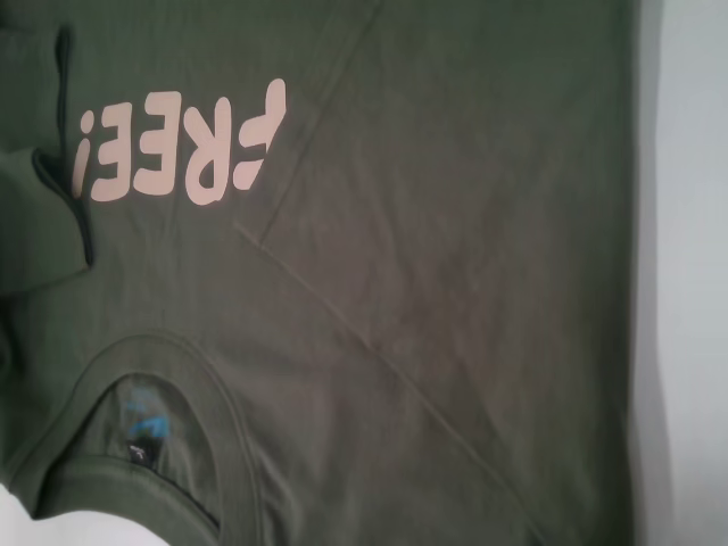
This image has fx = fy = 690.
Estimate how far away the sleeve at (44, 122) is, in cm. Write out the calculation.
Actual size ~ 15.9 cm
Edges: (44, 33), (44, 284)
Size in pixels = 284 - 33 = 251 px
Distance from the camera = focal length * actual size / size in pixels = 690 * 15.9 / 251 = 43.7 cm
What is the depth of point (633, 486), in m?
0.20
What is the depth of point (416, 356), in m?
0.25
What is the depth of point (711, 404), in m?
0.19
